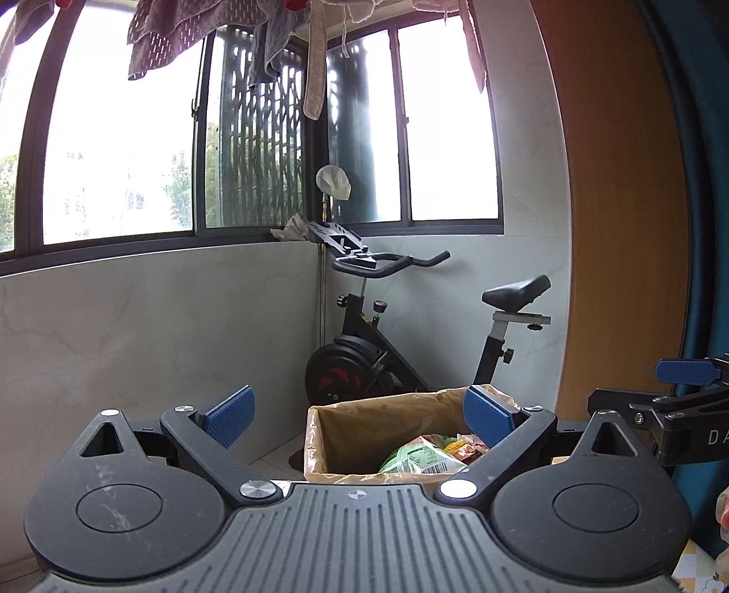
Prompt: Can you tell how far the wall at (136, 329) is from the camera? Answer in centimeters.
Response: Approximately 84.9 cm.

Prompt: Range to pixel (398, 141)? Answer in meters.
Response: Approximately 1.515 m.

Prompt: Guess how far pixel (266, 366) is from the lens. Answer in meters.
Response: Approximately 1.248 m.

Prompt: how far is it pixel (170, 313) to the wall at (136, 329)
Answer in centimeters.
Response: Approximately 12.5 cm.

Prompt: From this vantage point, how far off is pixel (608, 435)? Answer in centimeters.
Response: Approximately 7.3 cm.

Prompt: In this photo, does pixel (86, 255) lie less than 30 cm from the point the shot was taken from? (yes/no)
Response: No.

